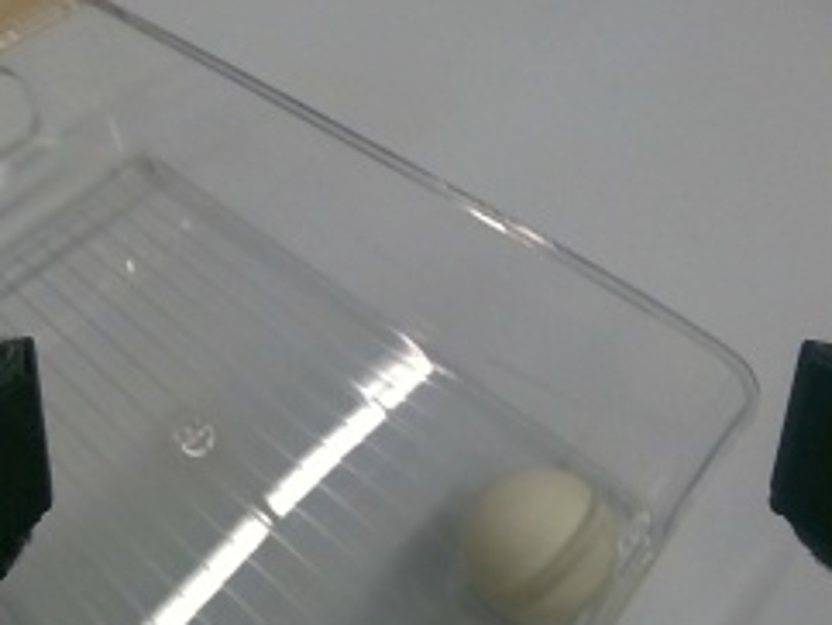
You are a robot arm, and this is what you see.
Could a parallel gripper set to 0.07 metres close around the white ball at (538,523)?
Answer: Yes.
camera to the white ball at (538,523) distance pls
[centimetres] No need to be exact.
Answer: 18 centimetres.
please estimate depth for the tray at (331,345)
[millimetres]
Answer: 270 millimetres.
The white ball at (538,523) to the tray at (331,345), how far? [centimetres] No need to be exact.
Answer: 11 centimetres.
